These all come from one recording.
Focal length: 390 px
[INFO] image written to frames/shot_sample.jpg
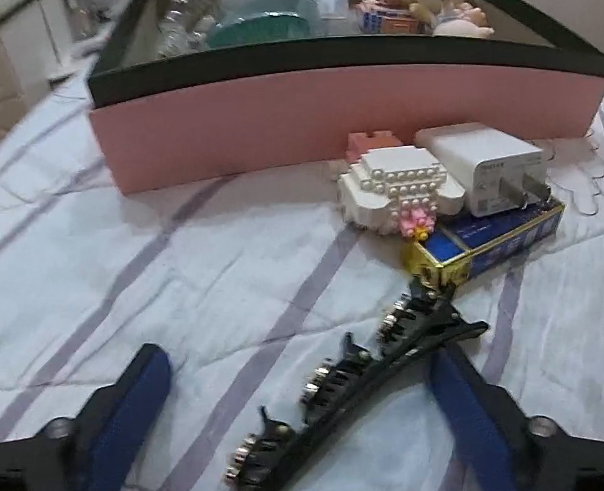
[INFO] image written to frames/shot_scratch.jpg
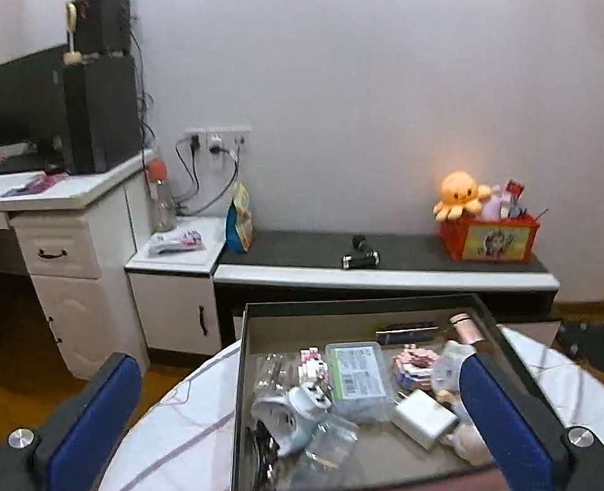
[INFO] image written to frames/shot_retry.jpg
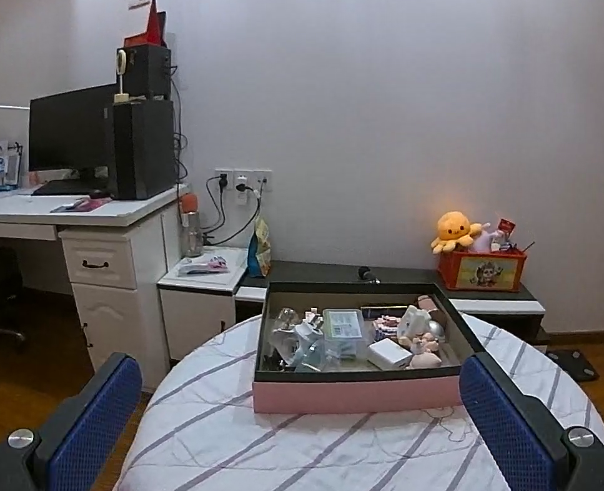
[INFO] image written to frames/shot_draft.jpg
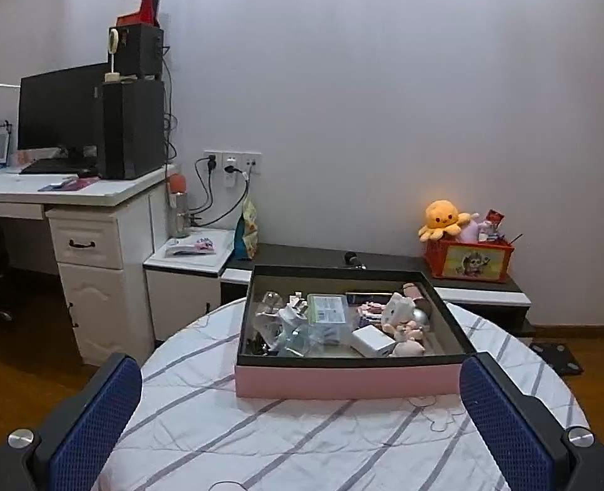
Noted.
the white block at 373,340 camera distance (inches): 19
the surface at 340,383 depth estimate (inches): 16
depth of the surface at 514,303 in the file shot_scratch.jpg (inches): 46
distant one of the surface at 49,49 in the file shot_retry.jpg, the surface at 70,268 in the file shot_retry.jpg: surface at 49,49 in the file shot_retry.jpg
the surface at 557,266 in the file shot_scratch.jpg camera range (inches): 59
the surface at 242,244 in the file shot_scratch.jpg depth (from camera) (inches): 52
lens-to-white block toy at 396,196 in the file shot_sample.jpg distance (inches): 5
